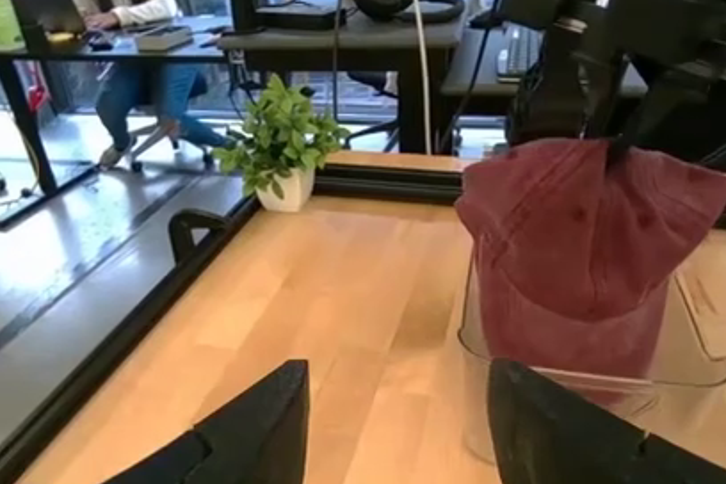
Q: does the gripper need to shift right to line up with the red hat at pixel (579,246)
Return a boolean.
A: True
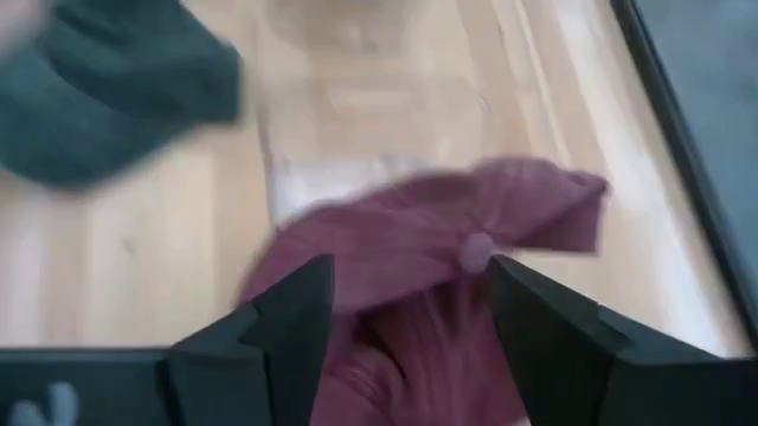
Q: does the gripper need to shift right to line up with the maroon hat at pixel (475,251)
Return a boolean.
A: True
